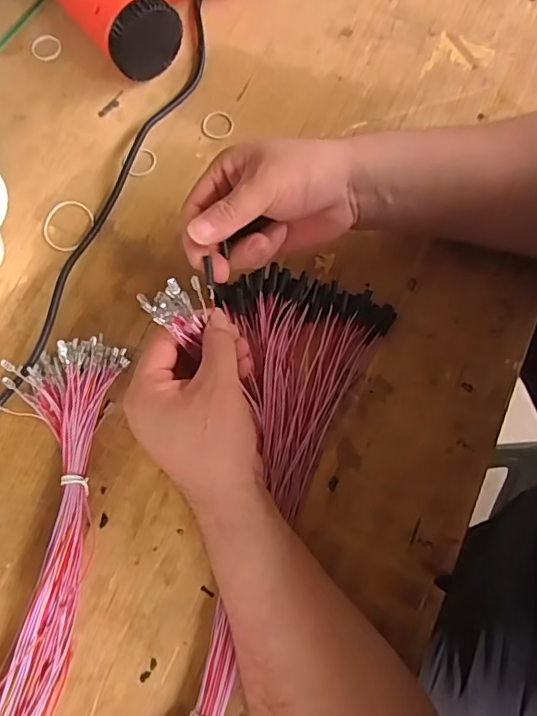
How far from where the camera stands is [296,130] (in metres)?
0.489

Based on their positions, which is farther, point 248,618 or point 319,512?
point 319,512

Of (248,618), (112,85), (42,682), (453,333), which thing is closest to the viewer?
(248,618)

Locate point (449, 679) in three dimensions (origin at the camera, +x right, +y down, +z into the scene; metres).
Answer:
(0.147, 0.262, 0.437)

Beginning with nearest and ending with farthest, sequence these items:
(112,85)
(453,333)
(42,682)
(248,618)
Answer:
(248,618) < (42,682) < (453,333) < (112,85)

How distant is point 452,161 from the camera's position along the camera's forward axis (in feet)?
1.245

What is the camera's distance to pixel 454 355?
17.08 inches

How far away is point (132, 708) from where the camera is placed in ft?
1.175

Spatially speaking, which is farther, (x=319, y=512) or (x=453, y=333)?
(x=453, y=333)

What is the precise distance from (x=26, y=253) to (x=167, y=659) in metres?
0.343

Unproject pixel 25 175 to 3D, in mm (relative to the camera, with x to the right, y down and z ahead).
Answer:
(-221, -166, 474)

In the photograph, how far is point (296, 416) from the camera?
1.349 feet

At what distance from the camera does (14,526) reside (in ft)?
1.281

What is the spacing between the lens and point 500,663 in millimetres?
440

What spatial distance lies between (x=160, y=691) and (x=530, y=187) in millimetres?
440

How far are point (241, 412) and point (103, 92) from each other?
360mm

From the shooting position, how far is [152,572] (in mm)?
384

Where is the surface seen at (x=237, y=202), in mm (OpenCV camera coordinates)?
(-21, -102, 347)

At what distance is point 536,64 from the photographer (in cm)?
50.9

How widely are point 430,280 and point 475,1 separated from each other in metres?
0.312

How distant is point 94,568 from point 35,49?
1.595 feet

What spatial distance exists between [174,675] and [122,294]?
29.1 centimetres

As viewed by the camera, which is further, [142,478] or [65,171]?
[65,171]
